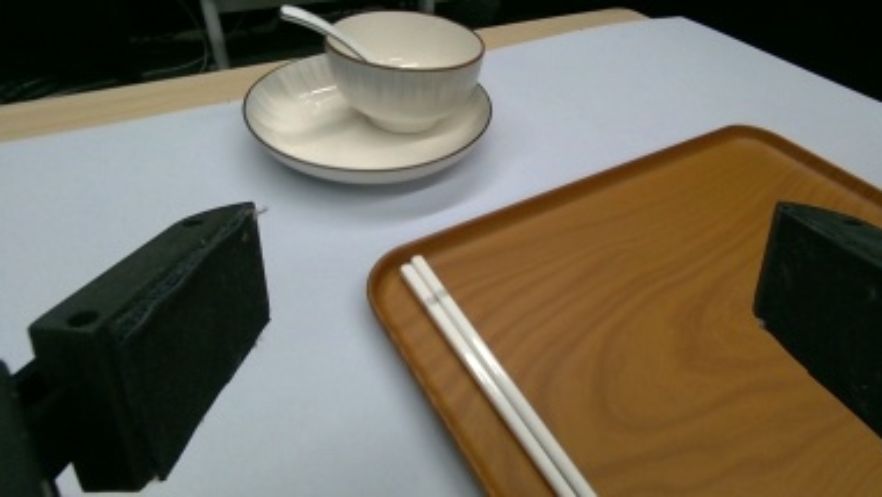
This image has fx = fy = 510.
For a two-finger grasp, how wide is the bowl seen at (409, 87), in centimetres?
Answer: 10.3
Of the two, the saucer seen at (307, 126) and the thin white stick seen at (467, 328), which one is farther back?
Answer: saucer
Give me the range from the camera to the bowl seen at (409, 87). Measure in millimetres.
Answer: 333
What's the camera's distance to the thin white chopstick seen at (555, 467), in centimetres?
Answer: 21.3
